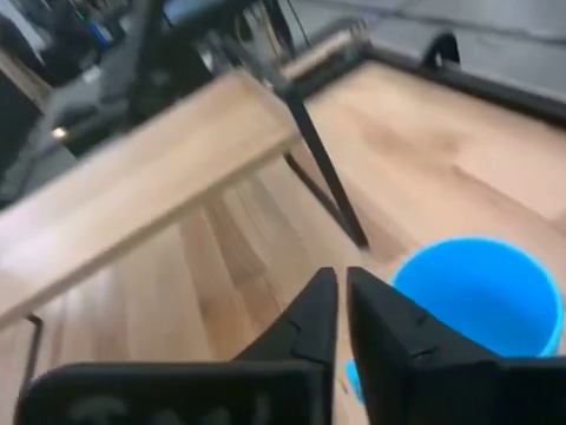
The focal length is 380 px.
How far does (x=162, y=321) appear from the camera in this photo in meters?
0.422

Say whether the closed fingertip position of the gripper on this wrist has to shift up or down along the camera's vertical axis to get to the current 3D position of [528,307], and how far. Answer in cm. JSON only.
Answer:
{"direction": "down", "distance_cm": 3.3}

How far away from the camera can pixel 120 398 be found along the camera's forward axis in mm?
36

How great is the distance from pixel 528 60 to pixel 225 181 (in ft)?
7.025

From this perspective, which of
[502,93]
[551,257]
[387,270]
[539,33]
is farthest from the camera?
[539,33]

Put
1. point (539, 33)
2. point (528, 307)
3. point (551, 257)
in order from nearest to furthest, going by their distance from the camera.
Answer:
point (528, 307)
point (551, 257)
point (539, 33)

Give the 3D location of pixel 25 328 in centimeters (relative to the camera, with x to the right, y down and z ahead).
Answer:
(-34.7, 15.7, 53.1)

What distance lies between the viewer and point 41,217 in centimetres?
37.3

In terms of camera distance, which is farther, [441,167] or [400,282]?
[441,167]

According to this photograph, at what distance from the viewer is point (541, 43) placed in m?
1.887

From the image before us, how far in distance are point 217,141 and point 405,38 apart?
2660 mm

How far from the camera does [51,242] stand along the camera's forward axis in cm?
32.6

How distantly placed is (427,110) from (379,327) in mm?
463

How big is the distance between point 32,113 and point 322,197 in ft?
14.156

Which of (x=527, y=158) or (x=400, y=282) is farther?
(x=527, y=158)

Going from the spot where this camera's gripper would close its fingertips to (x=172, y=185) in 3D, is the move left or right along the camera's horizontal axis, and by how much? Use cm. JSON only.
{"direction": "left", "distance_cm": 10.2}

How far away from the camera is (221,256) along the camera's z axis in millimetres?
455

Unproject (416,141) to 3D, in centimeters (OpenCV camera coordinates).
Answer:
(15.9, -8.4, 44.4)

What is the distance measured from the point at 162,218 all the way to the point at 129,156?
0.456 ft

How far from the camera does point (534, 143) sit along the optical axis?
363 millimetres

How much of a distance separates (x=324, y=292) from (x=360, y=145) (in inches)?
16.71

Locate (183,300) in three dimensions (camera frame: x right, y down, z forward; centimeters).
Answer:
(-11.0, 9.8, 43.1)

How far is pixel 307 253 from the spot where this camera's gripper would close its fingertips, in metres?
0.290

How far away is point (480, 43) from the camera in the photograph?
2.141 meters

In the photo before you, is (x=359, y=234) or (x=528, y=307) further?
(x=359, y=234)

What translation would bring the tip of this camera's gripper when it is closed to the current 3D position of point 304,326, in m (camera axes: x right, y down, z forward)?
(-0.012, 0.002, -0.039)

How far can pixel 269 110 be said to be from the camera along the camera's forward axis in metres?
0.321
